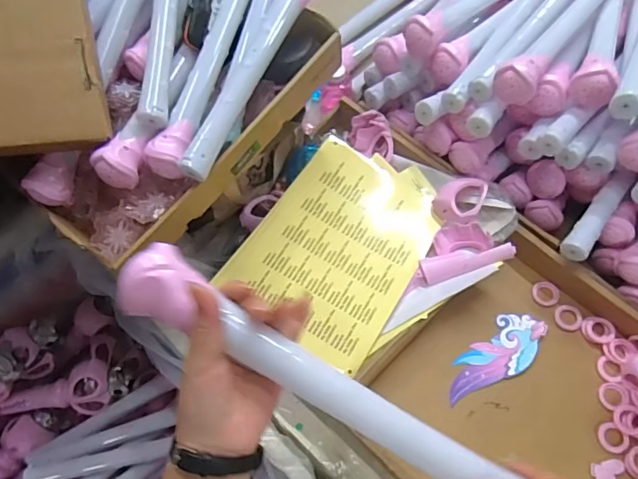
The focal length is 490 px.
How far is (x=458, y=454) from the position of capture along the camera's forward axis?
31.7cm

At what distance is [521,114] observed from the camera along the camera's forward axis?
0.70 metres

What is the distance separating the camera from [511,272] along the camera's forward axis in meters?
0.71

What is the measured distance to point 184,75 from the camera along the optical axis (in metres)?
0.60

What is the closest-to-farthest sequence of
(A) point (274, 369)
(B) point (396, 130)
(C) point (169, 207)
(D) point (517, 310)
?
1. (A) point (274, 369)
2. (C) point (169, 207)
3. (D) point (517, 310)
4. (B) point (396, 130)

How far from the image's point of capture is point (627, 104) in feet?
1.85

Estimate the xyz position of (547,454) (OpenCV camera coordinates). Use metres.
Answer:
(0.292, 0.275, 0.596)

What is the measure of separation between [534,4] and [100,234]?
2.161ft

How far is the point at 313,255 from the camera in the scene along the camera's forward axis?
26.91 inches

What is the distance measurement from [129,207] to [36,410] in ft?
1.73

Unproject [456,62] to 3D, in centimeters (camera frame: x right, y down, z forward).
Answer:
(18.7, -23.7, 68.9)

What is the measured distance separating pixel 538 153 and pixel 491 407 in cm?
33.7

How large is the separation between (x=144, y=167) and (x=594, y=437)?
65.4cm

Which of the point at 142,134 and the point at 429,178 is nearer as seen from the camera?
the point at 142,134

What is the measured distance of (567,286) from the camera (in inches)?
27.22

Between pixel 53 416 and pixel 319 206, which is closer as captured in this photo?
pixel 319 206

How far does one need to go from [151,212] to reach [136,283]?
10.61 inches

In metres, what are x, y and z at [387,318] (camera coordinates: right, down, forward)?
(0.091, 0.107, 0.643)

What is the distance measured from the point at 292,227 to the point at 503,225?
0.968 feet

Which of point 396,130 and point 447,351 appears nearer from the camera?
point 447,351

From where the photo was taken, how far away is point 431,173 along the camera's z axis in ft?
2.44

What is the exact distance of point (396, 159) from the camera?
76.3 cm

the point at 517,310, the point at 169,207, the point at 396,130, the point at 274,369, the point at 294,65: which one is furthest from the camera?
the point at 396,130
